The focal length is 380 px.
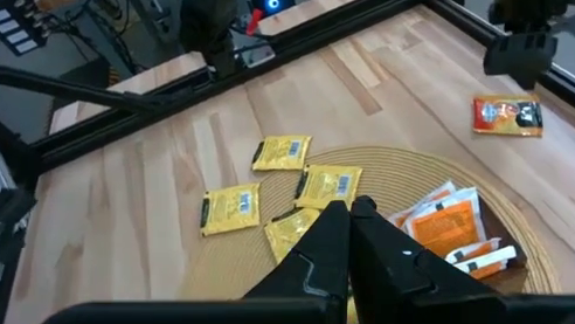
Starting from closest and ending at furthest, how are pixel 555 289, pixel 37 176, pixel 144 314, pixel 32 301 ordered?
1. pixel 144 314
2. pixel 555 289
3. pixel 32 301
4. pixel 37 176

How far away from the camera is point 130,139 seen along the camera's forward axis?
2.146 ft

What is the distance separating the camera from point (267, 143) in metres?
0.533

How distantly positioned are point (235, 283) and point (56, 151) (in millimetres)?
442

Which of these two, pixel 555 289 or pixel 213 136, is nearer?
pixel 555 289

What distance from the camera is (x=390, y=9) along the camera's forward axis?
65.3 cm

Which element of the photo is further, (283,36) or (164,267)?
(283,36)

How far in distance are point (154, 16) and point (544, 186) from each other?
9.322ft

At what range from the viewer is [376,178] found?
0.444m

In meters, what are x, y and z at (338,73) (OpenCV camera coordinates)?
(0.081, -0.141, 0.600)

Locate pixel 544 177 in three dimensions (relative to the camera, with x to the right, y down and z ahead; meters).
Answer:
(0.269, 0.016, 0.379)

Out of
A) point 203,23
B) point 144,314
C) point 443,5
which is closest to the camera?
point 144,314

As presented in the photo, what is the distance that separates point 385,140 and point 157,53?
2.385m

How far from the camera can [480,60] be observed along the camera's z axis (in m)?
0.520

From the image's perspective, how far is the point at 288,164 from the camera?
0.493 metres

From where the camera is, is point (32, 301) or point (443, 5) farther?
point (443, 5)

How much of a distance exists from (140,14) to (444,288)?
286.2 centimetres

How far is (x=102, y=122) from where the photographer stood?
0.681 m

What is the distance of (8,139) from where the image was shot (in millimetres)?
616

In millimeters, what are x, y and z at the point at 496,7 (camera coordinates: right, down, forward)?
(207, -153, 359)

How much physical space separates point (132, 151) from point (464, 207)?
20.14 inches

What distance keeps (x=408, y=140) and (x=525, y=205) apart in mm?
152

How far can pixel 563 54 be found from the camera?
5.307ft
